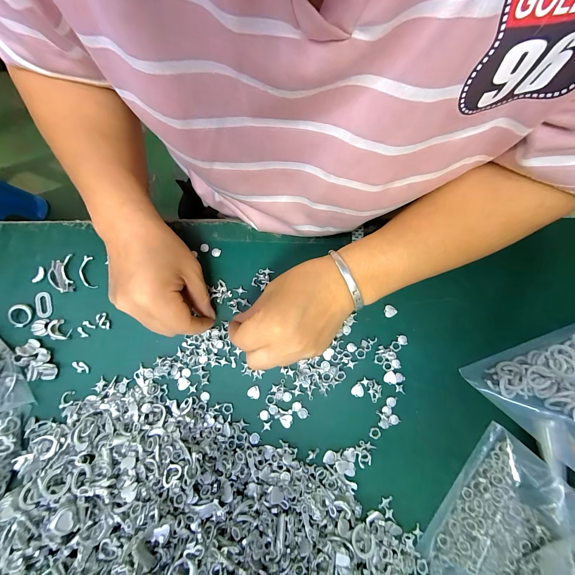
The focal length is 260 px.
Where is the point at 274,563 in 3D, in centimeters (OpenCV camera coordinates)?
(-1.1, 23.1, 21.8)

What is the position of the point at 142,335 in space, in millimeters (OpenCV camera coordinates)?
(-151, 50, 272)

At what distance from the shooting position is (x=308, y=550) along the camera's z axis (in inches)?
8.99

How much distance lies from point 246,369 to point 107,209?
18.7 cm

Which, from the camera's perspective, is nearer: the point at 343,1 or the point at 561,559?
the point at 343,1

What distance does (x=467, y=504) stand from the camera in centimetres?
23.7

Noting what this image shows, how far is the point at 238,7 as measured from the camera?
11.9 cm

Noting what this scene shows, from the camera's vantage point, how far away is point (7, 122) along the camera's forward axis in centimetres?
99.8

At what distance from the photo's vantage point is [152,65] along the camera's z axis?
0.486ft

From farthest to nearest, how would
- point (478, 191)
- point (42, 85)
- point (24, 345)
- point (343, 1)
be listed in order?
point (24, 345) > point (42, 85) > point (478, 191) > point (343, 1)

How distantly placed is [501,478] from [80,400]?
41.0cm

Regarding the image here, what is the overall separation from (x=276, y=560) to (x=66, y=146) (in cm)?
39.2

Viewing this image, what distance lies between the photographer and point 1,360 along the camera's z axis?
10.28 inches

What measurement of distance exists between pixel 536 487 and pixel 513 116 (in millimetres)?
301

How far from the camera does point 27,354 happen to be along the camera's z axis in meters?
0.260

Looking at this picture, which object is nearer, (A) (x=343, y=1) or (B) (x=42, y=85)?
(A) (x=343, y=1)

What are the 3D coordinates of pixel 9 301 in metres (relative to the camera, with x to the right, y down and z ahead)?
(-0.293, 0.015, 0.274)

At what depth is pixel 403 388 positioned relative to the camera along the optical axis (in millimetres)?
258

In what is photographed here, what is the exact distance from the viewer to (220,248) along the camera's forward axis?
28.3cm

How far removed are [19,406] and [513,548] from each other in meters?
0.473

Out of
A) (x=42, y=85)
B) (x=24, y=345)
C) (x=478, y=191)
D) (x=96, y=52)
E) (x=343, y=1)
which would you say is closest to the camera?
(x=343, y=1)

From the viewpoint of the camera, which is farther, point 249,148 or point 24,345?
point 24,345

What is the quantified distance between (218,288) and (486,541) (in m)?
0.332
